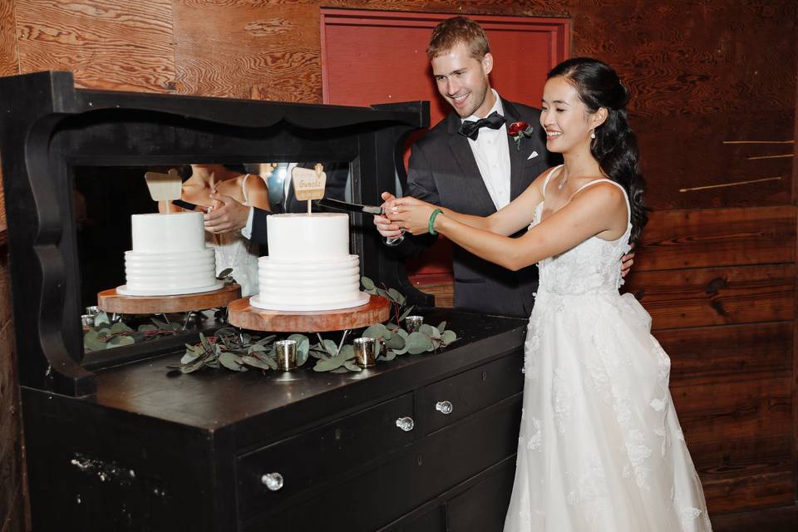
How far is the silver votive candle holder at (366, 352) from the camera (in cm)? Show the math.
Edge pixels: (364, 337), (364, 368)
Actual size: about 7.8 cm
Size in the image = 368 - 337 = 31 px
Focal length: about 790 px
Depth = focal length * actual size / size in the image = 790 * 7.8 / 31 = 198.8 cm
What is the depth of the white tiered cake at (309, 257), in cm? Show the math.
Edge pixels: (249, 299), (369, 299)
Actual size: about 30.1 cm
Size in the image = 369 - 249 = 120 px
Depth = focal length * actual size / size in the image = 790 * 30.1 / 120 = 198.2 cm
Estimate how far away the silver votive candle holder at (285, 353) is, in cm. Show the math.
Edge pixels: (285, 339), (285, 371)
Actual size: about 7.8 cm
Size in the image = 371 - 339 = 32 px
Depth = focal length * actual size / size in the image = 790 * 7.8 / 32 = 192.6 cm
